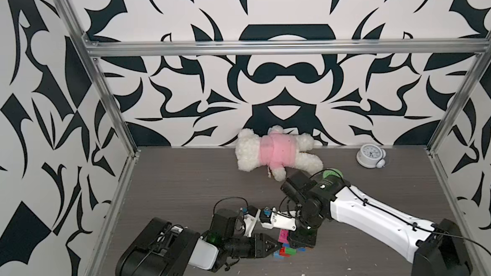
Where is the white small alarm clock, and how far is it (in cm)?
(371, 155), 116.0 cm
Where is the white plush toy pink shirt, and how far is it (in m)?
(276, 149), 1.098 m
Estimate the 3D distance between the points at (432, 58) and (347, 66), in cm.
26.3
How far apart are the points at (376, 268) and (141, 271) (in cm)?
68.2
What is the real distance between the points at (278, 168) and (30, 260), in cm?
73.7
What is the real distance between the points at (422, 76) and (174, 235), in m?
0.941
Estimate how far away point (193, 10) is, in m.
0.877
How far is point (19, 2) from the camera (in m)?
0.766
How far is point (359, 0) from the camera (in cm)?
86.2
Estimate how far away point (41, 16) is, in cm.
78.9
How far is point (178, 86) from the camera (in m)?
1.059
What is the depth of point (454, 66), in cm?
101.9
